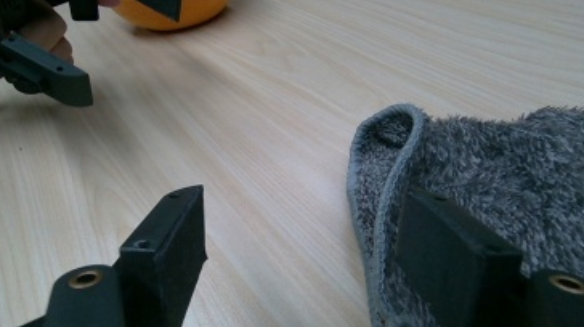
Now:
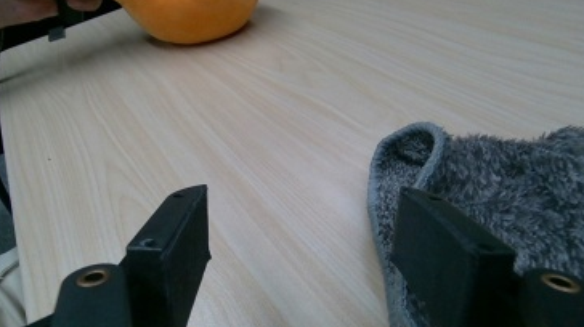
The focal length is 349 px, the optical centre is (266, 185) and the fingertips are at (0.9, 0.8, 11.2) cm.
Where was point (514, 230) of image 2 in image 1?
[493, 211]
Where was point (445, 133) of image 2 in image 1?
[424, 115]
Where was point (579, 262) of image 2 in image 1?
[556, 241]
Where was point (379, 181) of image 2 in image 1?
[359, 165]
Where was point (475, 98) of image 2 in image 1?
[455, 80]
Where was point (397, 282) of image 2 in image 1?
[376, 267]
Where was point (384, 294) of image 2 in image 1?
[363, 278]
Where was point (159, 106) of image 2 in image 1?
[138, 95]
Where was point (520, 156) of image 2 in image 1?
[499, 137]
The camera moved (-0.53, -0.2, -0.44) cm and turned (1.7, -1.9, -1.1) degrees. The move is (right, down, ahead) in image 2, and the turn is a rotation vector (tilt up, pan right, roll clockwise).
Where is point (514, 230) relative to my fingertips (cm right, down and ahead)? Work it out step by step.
In image 1: (493, 211)
Lens distortion: small
With the camera's turn undone = (493, 211) rotated by (-1.7, 1.9, 1.1) degrees = (510, 227)
Parallax in x = 510 − 514 = -4 px, too small to triangulate
Depth ≈ 14.6 cm
Right of the camera = (x − centre x) × depth ÷ focal length = (514 − 266) × 14.6 ÷ 349 = 10.4 cm
Down from the camera = (y − centre y) × depth ÷ focal length = (230 − 185) × 14.6 ÷ 349 = 1.9 cm
Offset = (right, down, depth) − fingertips = (10.4, 1.9, 14.6) − (0.9, 0.8, 11.2) = (9.5, 1.1, 3.4) cm
Between the fingers? no
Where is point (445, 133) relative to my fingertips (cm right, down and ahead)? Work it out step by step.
In image 1: (424, 115)
Lens distortion: small
With the camera's turn undone = (424, 115) rotated by (-1.7, 1.9, 1.1) degrees = (438, 128)
Parallax in x = 438 − 445 = -7 px, too small to triangulate
Depth ≈ 15.5 cm
Right of the camera = (x − centre x) × depth ÷ focal length = (445 − 266) × 15.5 ÷ 349 = 7.9 cm
Down from the camera = (y − centre y) × depth ÷ focal length = (133 − 185) × 15.5 ÷ 349 = -2.3 cm
Offset = (right, down, depth) − fingertips = (7.9, -2.3, 15.5) − (0.9, 0.8, 11.2) = (7.0, -3.1, 4.3) cm
Between the fingers? no
